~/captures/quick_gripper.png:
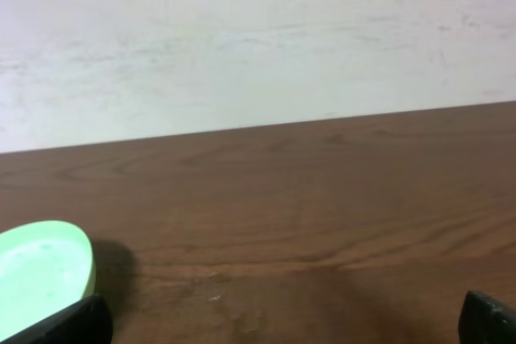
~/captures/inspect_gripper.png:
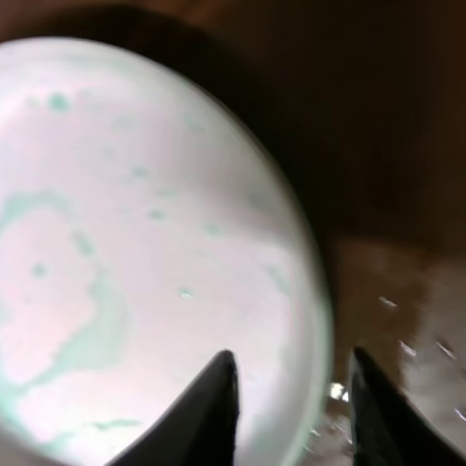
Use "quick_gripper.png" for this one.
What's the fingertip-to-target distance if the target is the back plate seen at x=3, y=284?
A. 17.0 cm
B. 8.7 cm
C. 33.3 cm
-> C
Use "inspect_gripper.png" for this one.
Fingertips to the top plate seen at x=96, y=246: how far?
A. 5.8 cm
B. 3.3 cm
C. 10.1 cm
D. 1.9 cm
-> C
